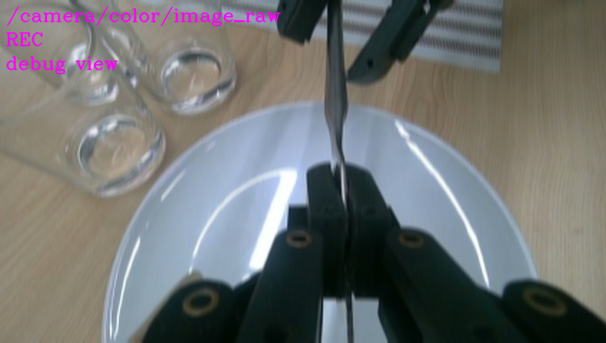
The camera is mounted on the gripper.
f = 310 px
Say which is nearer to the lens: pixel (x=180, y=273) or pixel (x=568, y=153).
pixel (x=180, y=273)
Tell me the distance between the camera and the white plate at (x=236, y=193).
approx. 7.1 inches
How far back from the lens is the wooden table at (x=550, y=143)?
approx. 7.8 inches
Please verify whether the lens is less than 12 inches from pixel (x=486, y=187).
yes
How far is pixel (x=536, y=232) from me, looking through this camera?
approx. 6.8 inches
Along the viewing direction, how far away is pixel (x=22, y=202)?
approx. 7.7 inches
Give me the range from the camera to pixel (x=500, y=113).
approx. 8.2 inches
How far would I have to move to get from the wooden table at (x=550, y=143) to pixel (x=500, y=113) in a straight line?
approx. 1.4 inches
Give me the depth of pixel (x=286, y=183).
approx. 7.3 inches
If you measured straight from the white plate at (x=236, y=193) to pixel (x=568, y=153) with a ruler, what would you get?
approx. 8.2 inches
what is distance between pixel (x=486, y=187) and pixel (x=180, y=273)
approx. 6.5 inches
